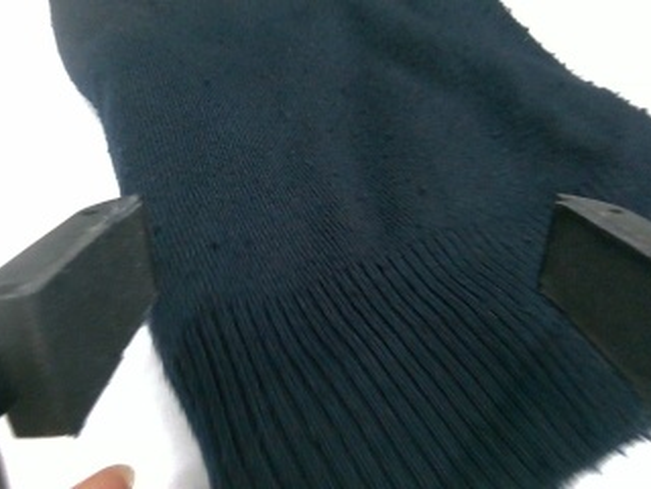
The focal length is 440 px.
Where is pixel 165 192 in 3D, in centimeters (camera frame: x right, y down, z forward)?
(-4.8, -1.6, 13.3)

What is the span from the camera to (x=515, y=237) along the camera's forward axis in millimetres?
133

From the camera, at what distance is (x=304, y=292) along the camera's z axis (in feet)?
0.334

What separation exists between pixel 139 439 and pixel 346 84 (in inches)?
6.10

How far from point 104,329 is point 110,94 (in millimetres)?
147

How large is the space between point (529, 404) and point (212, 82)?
0.534 ft

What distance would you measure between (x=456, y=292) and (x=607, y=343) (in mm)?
39

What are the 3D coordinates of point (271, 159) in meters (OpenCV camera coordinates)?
(-0.019, -0.029, 0.154)

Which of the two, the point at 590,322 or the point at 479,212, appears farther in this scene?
the point at 479,212

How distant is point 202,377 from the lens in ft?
0.285

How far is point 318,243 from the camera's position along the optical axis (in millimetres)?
119

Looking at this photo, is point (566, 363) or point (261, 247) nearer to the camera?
point (566, 363)

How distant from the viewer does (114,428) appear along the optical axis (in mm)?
117

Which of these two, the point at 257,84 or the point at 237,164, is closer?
the point at 237,164

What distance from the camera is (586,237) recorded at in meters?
0.070

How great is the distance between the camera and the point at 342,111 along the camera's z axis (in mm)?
181

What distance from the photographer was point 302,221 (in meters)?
0.127

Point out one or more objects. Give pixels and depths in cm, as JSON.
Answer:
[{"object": "ribbed hem", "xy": [383, 367], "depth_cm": 8.8}]
